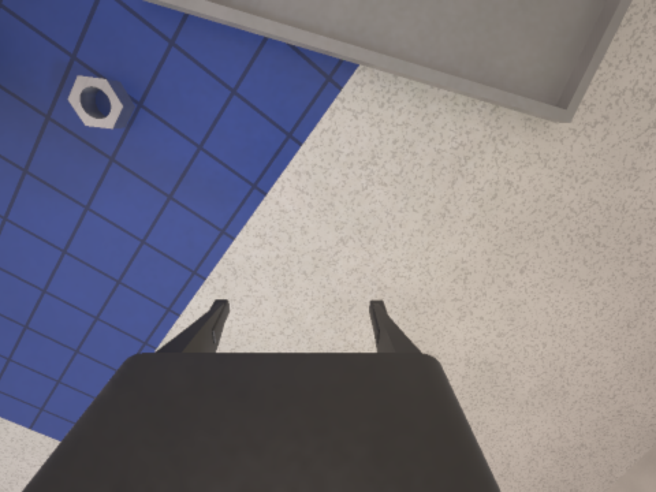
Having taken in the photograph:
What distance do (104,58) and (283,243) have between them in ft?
0.491

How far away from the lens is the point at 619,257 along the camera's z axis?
0.241 metres

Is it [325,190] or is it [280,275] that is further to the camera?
[280,275]

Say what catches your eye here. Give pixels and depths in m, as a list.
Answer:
- nut (89, 105): 0.187 m

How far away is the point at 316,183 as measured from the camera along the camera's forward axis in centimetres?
21.5

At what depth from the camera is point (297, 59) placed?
0.186 metres

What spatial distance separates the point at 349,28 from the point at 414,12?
0.119 ft

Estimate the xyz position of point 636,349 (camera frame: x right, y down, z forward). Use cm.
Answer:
(26.3, 8.8, 27.6)

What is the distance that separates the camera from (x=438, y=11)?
17.7cm

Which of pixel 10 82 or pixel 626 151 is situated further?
pixel 626 151

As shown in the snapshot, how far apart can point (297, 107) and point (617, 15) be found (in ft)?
0.579

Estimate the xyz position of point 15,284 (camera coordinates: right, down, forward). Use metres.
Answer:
(-0.230, 0.029, 0.238)

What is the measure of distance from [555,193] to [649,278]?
0.373ft

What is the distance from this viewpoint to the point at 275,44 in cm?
18.3

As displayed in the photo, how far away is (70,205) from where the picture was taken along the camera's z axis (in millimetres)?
216

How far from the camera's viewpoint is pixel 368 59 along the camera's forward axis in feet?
0.574

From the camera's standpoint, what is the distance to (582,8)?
0.583 ft
